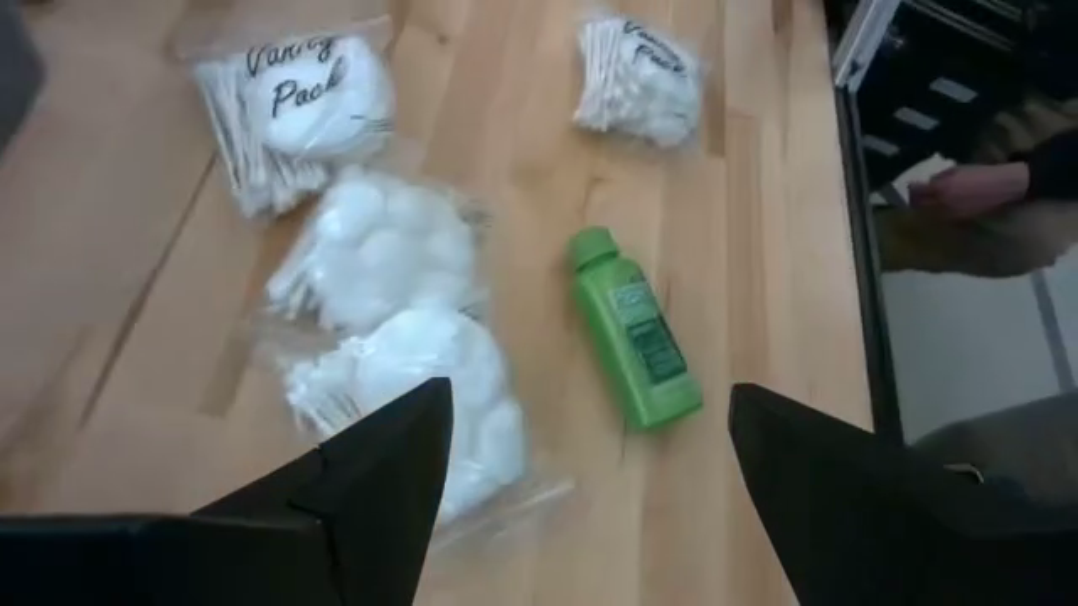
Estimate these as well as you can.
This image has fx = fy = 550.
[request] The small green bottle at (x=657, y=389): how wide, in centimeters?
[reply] 3.3 cm.
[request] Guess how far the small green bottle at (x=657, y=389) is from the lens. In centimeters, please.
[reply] 24.1 cm.
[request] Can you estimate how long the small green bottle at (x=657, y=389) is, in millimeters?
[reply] 98 mm.
